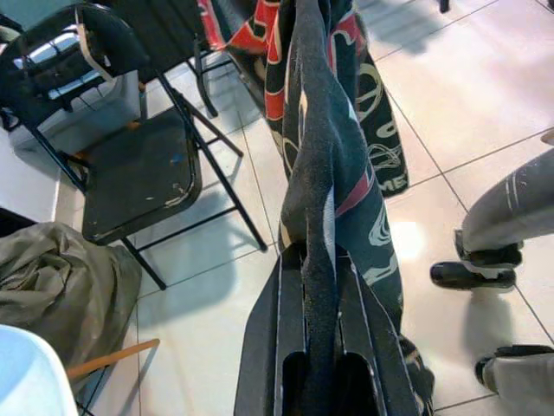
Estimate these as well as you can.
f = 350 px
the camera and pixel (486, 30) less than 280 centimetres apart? Yep.
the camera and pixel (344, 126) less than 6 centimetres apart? Nope.
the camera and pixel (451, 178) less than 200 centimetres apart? Yep.
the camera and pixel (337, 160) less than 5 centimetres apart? Nope.
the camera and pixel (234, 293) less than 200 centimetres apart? Yep.
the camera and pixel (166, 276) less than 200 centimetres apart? Yep.
